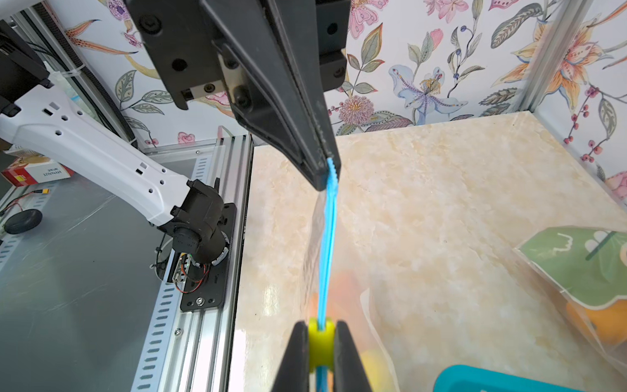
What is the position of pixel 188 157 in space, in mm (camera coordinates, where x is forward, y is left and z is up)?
(719, 317, 93)

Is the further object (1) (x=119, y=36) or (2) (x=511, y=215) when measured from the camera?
(1) (x=119, y=36)

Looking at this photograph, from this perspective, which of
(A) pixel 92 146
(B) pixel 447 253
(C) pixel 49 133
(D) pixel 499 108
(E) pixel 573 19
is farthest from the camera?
(D) pixel 499 108

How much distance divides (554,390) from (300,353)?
329 millimetres

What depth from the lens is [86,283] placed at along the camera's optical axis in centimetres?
53.3

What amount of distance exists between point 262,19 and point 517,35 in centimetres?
72.3

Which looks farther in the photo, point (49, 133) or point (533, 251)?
point (533, 251)

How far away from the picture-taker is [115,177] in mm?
367

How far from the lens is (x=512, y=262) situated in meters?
0.447

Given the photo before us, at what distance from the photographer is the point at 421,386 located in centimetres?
37.0

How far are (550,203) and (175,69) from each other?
0.637 m

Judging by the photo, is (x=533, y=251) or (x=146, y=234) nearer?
(x=533, y=251)

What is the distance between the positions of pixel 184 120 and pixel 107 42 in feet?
0.656

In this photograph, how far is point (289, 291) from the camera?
473 mm

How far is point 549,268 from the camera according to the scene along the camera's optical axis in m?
0.367

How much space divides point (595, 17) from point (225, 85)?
0.754 m

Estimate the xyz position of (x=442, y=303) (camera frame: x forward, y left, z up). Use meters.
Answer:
(0.427, -0.201, -0.154)

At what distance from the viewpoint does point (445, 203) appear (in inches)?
21.02

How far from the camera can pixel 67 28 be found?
1.769 feet

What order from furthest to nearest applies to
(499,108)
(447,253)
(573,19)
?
(499,108)
(573,19)
(447,253)

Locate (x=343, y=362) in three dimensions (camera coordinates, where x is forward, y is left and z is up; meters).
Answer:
(0.076, -0.008, -0.041)

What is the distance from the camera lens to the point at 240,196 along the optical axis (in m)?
0.616

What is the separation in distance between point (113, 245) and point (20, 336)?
174 millimetres
